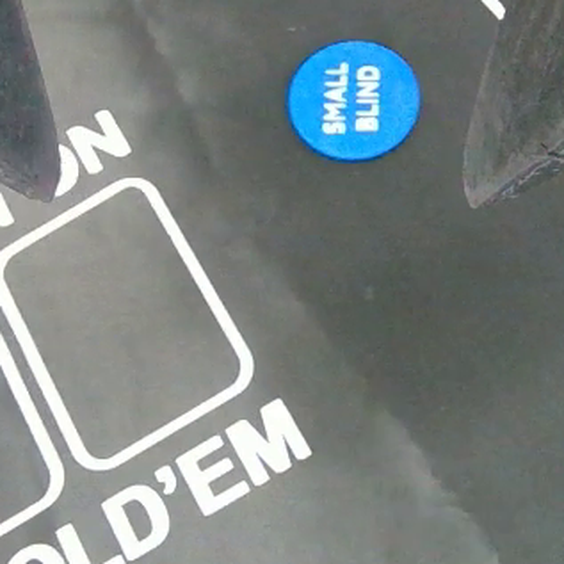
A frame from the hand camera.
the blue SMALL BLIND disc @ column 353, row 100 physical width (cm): 5.1
